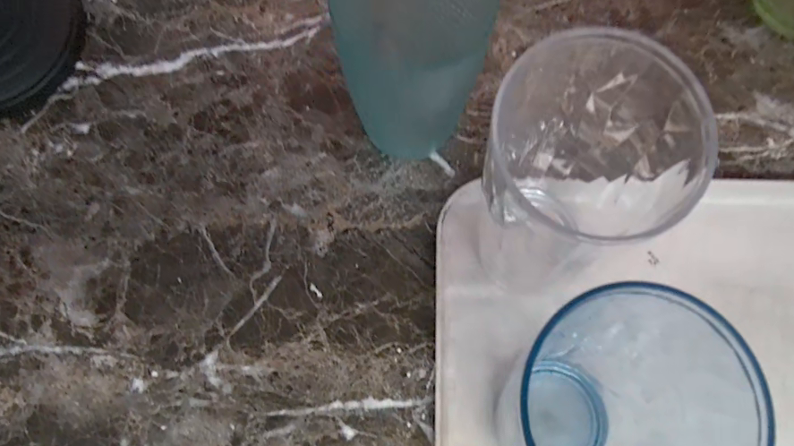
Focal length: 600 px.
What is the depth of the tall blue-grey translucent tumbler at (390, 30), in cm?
27.0
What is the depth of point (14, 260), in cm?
37.3
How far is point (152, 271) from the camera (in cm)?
36.9
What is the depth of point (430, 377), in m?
0.349
